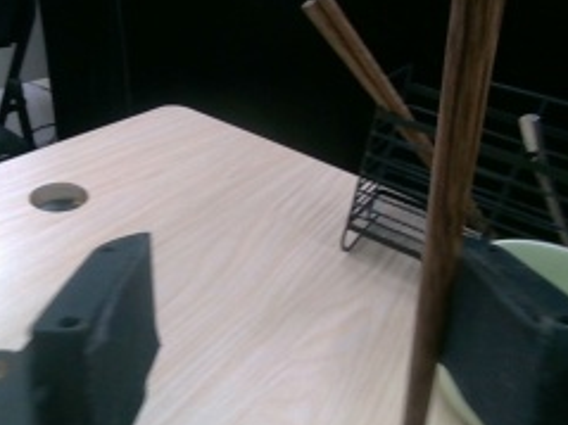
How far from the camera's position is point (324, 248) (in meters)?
0.446

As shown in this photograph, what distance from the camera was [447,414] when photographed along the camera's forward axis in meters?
0.319

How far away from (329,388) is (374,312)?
86 millimetres

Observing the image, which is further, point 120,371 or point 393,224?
point 393,224

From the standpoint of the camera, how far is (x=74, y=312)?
0.231ft

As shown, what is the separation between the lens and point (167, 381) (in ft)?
0.989

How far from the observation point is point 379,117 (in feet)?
1.243

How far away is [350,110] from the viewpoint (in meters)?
1.200

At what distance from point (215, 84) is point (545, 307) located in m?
1.395

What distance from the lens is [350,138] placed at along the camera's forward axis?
1.230 m

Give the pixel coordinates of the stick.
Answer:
(452, 191)

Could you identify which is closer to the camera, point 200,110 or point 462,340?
point 462,340

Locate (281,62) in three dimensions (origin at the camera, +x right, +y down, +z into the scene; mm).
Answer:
(-8, -359, 1259)

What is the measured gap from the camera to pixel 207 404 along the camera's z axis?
0.961 ft

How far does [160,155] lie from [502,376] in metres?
0.495

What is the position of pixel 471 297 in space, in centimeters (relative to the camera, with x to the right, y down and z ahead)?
(3.1, 1.4, 8.8)

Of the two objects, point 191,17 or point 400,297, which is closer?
point 400,297

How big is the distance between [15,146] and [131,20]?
636 millimetres
